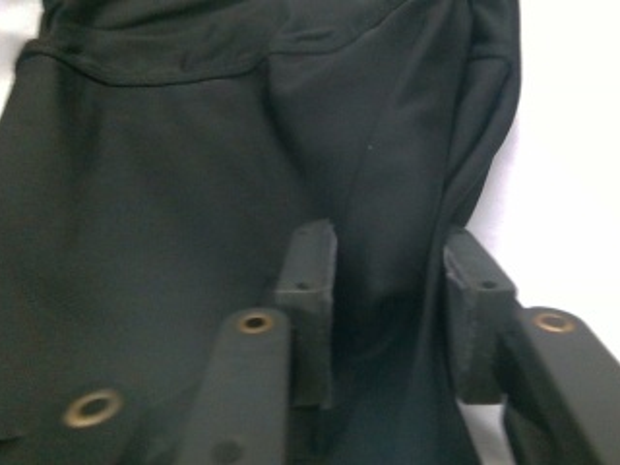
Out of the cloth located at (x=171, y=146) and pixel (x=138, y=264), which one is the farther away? The cloth located at (x=171, y=146).
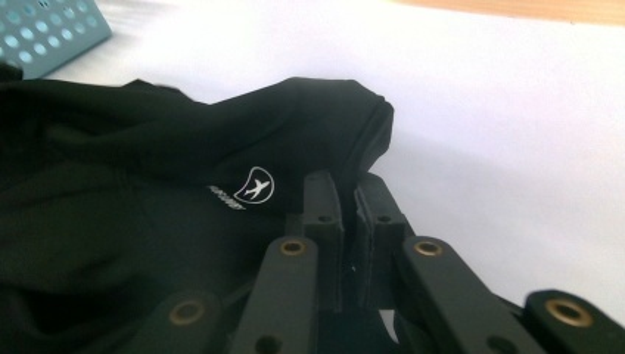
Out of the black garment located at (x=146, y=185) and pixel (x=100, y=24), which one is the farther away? Pixel (x=100, y=24).
